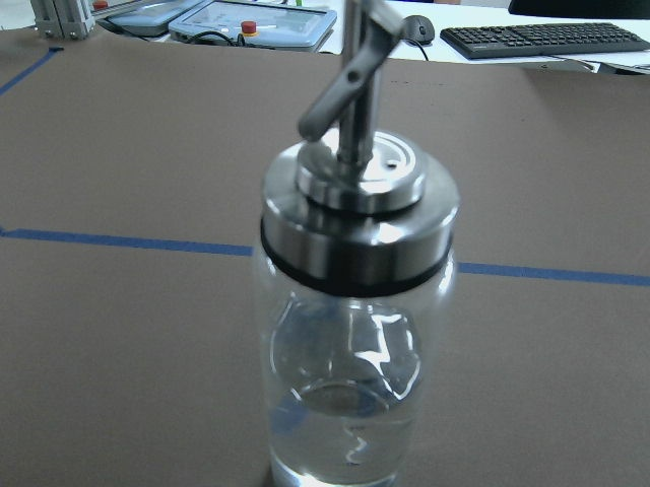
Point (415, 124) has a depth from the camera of 50.0 centimeters.
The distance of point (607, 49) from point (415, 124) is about 77.0 centimeters.
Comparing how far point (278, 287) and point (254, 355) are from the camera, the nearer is point (278, 287).
